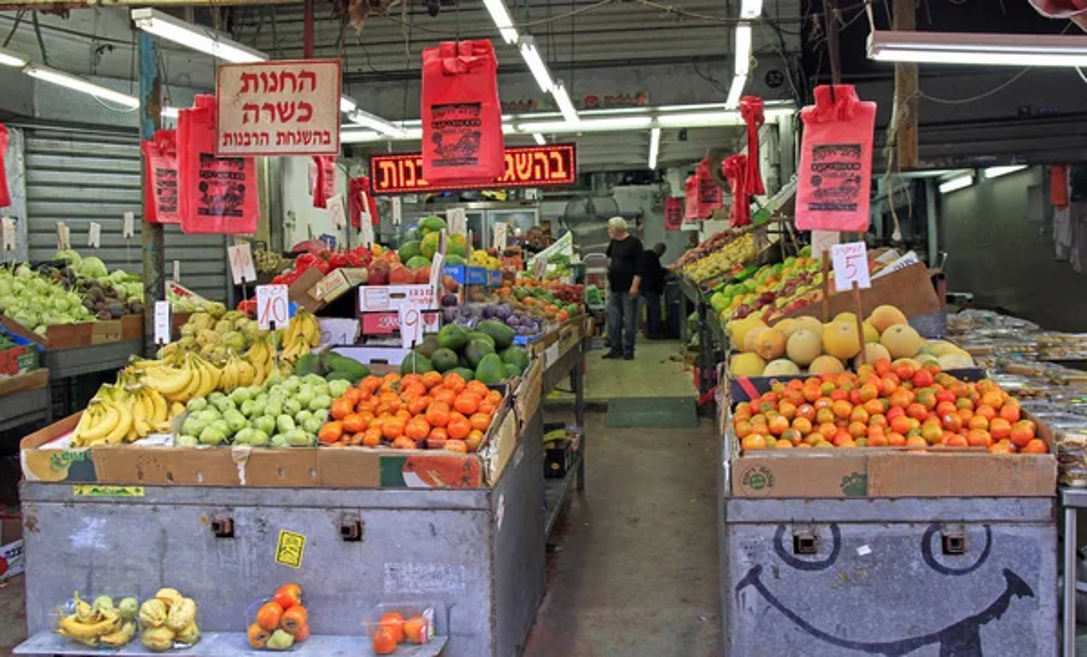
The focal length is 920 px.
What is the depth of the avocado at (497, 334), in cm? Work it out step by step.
Edge pixels: (482, 320), (511, 345)
Real size ≈ 21.0 cm
Size in the image = sqrt((511 - 482)^2 + (345 - 320)^2) = 38 px
Distance from the camera = focal length * real size / size in the image = 920 * 21.0 / 38 = 508.4 cm
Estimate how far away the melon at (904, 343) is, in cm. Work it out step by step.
Edge pixels: (880, 341), (924, 341)
Real size ≈ 21.7 cm
Size in the image = 924 - 880 = 44 px
Distance from the camera = focal length * real size / size in the image = 920 * 21.7 / 44 = 453.7 cm
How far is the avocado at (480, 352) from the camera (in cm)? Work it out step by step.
Edge pixels: (467, 362), (493, 344)
Real size ≈ 16.1 cm
Size in the image = sqrt((493 - 467)^2 + (362 - 344)^2) = 32 px
Distance from the camera = focal length * real size / size in the image = 920 * 16.1 / 32 = 462.9 cm
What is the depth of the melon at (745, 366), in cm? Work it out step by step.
Edge pixels: (729, 364), (765, 364)
Real size ≈ 18.7 cm
Size in the image = 765 - 729 = 36 px
Distance from the camera = focal length * real size / size in the image = 920 * 18.7 / 36 = 477.9 cm
